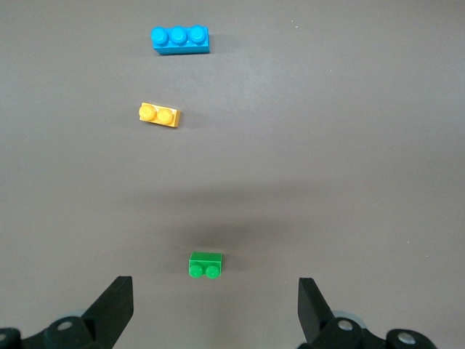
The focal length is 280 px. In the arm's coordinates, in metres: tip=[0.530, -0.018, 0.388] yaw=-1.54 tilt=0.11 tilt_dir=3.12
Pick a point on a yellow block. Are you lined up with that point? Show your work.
Yellow block: pixel (159, 115)
Where the gripper would land: (230, 168)
Gap right in the image ≈ -0.118 m
Gap up in the image ≈ 0.106 m
Image right, in the arm's axes = (cos(yaw), sin(yaw)) = (cos(-1.54), sin(-1.54)) = (0.031, -1.000)
Image up, in the arm's axes = (-sin(yaw), cos(yaw)) = (1.000, 0.031)
Move = gap right * image right + gap up * image up = -0.118 * (0.031, -1.000) + 0.106 * (1.000, 0.031) = (0.102, 0.121) m
New position = tip + move = (0.530, -0.018) + (0.102, 0.121) = (0.632, 0.103) m
Length of the move = sqrt(0.102^2 + 0.121^2) = 0.158 m
Lined up (within 0.02 m)? 0.158 >= 0.02, so no
